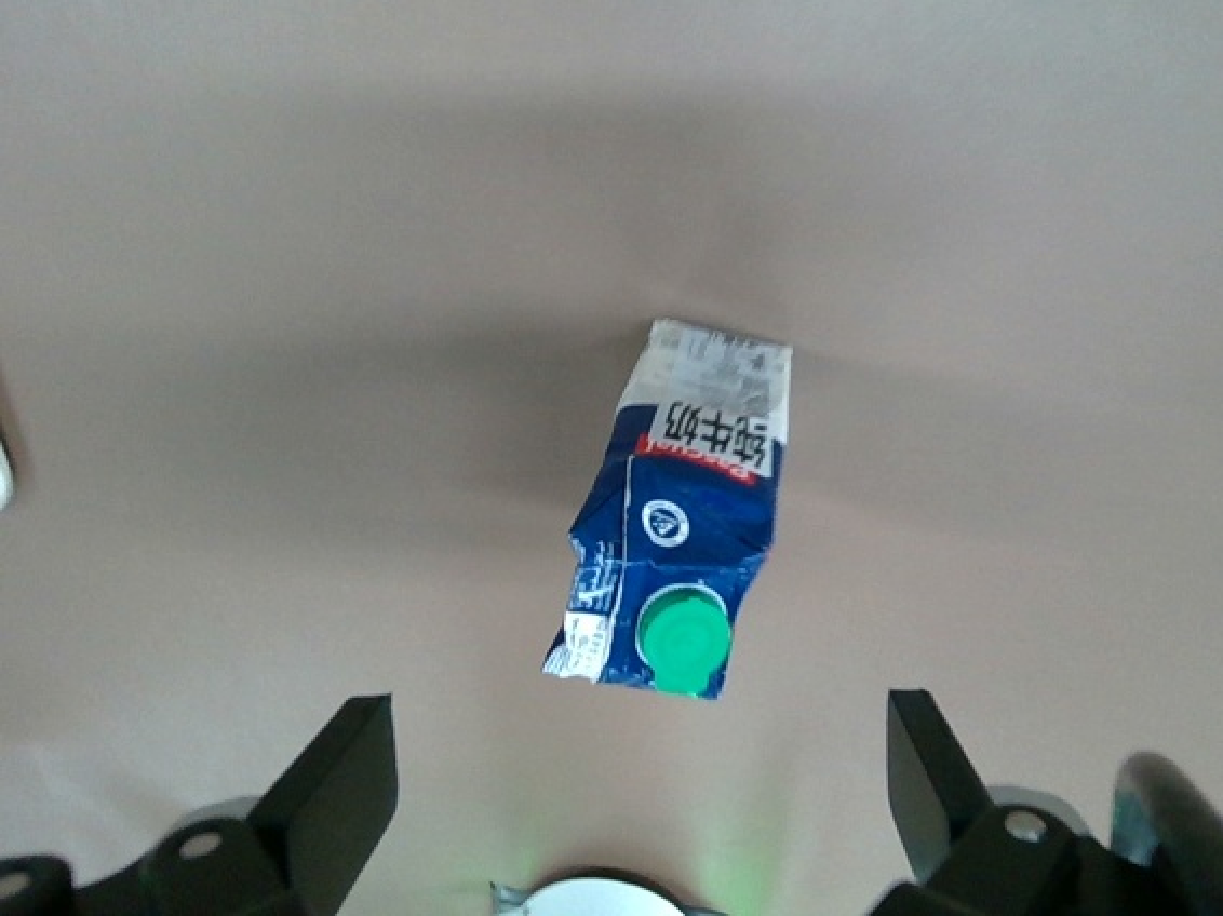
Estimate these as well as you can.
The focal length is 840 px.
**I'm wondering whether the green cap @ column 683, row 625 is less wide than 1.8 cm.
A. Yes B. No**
B.

